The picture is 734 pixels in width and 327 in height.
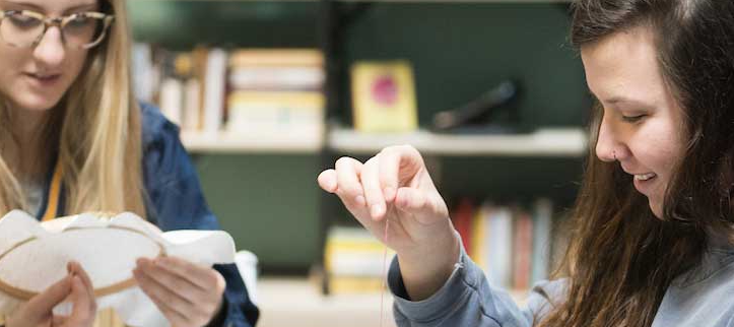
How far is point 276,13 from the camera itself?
4.15 m

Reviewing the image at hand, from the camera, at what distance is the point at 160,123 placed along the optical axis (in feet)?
5.91

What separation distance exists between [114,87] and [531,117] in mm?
2635

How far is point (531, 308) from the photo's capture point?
143 cm

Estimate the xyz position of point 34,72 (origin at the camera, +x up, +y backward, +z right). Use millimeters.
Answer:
(127, -1611, -467)

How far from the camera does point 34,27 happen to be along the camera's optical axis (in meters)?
1.60

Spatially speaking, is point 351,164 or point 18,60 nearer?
point 351,164

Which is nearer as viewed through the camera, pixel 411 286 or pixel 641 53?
pixel 641 53

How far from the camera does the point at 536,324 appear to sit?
1.37m

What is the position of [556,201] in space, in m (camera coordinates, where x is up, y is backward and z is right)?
(-0.13, -4.11, 0.66)

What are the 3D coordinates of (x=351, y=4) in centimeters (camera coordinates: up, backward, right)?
(55, -406, -5)

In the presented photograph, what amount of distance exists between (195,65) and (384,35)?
0.69 m

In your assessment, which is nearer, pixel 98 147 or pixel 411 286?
pixel 411 286

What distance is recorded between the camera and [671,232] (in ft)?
4.12

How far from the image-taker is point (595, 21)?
113 cm

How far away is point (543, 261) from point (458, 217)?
32cm

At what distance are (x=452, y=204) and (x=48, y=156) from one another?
2502 mm

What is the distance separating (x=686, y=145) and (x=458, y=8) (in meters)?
3.07

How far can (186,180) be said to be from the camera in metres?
1.76

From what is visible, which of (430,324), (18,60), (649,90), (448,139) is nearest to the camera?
(649,90)

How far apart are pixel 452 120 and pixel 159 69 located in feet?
3.27

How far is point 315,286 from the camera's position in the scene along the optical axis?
403cm

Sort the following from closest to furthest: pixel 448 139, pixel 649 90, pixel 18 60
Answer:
1. pixel 649 90
2. pixel 18 60
3. pixel 448 139
